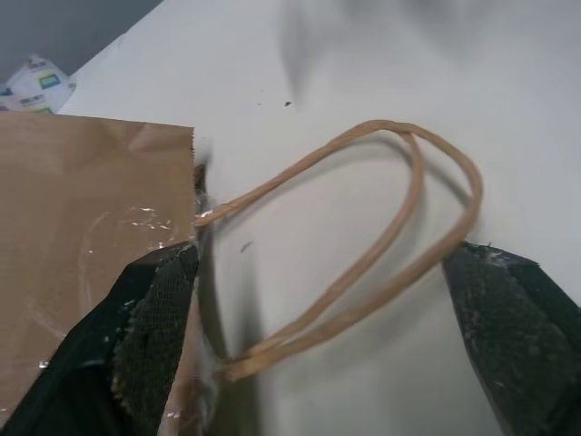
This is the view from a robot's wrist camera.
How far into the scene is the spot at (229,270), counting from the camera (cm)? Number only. 14.1
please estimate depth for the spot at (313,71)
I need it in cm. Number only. 18.8
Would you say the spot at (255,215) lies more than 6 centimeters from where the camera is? yes
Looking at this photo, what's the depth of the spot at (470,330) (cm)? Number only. 8.2
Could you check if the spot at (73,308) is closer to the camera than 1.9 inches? no
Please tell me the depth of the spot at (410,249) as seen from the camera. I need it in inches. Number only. 4.1
